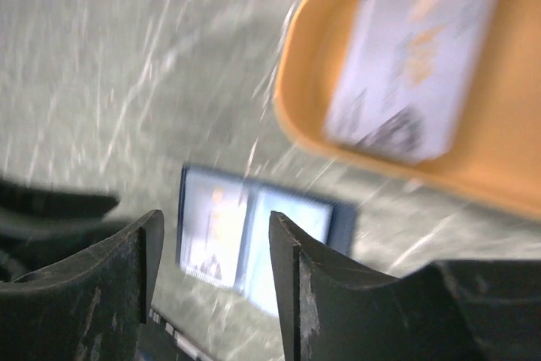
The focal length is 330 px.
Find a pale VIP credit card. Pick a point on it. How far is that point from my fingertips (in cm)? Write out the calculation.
Where the fingertips would meet: pixel (215, 220), depth: about 14.9 cm
Pale VIP credit card: pixel (418, 37), depth: about 17.0 cm
Forward = object depth - fingertip depth = 17.0 - 14.9 = 2.1 cm
Right of the fingertips: about 10.6 cm
Down from the fingertips: about -9.3 cm
Total distance = sqrt(forward^2 + right^2 + down^2) = sqrt(2.1^2 + 10.6^2 + (-9.3)^2) = 14.3 cm
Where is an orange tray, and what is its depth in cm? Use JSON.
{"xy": [488, 169], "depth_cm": 17.8}
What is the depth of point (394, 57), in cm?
17.7
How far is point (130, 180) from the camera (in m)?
0.362
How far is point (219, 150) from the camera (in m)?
0.287
